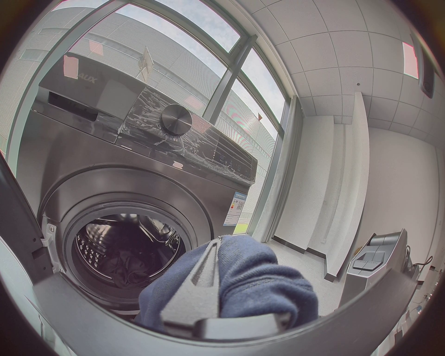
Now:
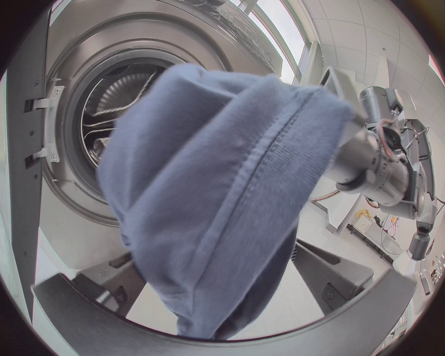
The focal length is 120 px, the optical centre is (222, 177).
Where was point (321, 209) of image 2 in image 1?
[319, 257]
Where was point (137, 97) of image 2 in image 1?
hidden
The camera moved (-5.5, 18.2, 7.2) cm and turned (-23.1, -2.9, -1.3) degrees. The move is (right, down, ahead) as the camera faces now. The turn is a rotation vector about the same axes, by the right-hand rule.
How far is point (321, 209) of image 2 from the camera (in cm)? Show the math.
Match in image 1: (319, 257)
Lens distortion: too large to triangulate
Depth ≈ 190.4 cm
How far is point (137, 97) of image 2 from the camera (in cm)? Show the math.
Match in image 1: hidden, so can't triangulate
Depth ≈ 32.4 cm
